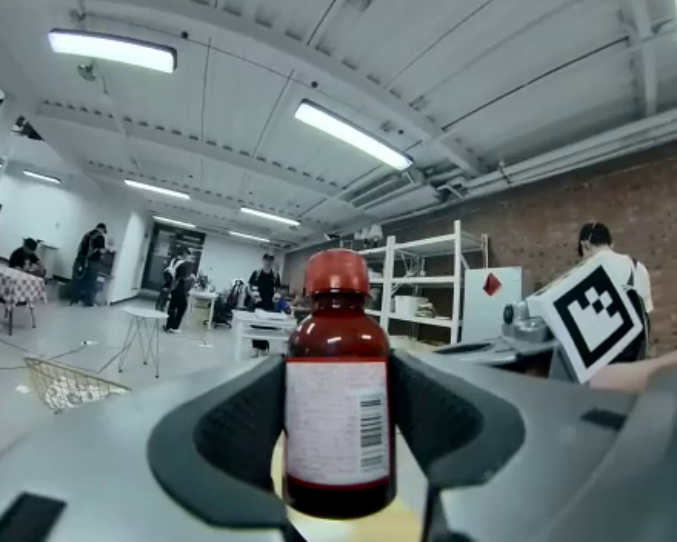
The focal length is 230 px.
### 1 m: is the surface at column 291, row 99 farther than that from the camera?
yes

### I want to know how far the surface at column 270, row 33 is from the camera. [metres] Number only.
1.08

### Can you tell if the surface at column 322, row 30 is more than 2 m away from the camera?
no

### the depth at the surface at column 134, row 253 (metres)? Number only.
4.75

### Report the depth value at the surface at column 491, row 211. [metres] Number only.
2.43

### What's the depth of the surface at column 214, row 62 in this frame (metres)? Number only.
1.36

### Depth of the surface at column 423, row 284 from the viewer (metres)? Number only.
2.97

